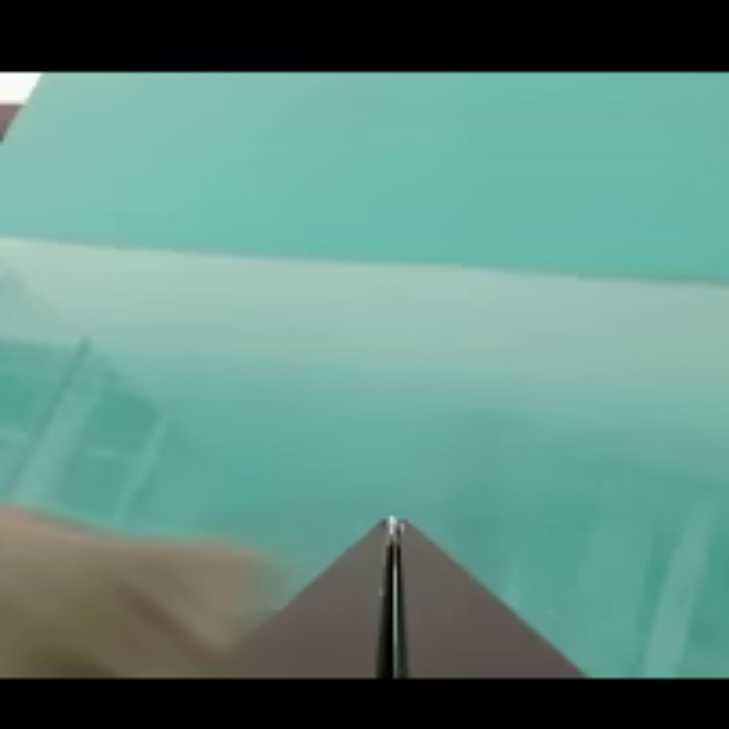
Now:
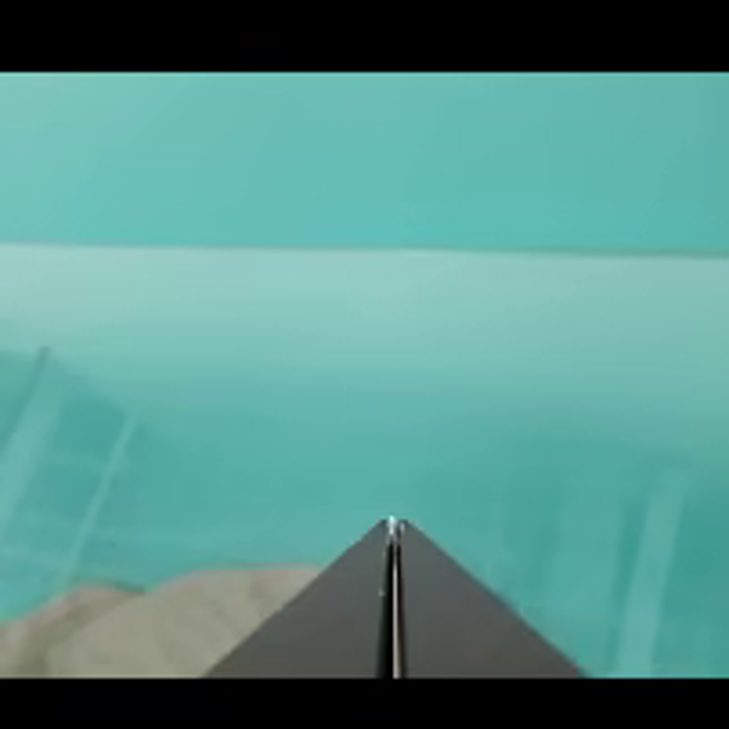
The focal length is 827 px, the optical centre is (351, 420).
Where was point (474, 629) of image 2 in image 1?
on the gripper
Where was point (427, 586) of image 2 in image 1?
on the gripper
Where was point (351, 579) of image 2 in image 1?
on the gripper
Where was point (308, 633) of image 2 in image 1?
on the gripper
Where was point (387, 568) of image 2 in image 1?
on the gripper
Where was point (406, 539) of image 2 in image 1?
on the gripper
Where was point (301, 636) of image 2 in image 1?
on the gripper
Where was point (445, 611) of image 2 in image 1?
on the gripper
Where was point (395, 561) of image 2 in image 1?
on the gripper
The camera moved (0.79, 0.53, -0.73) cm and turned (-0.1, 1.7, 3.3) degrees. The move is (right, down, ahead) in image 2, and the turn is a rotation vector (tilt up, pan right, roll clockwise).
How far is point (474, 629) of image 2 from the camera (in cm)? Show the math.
In image 1: it moves with the camera, so can't triangulate
Estimated depth ~ 11.5 cm
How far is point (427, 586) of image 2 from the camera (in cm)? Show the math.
In image 1: it moves with the camera, so can't triangulate
Estimated depth ~ 13.2 cm
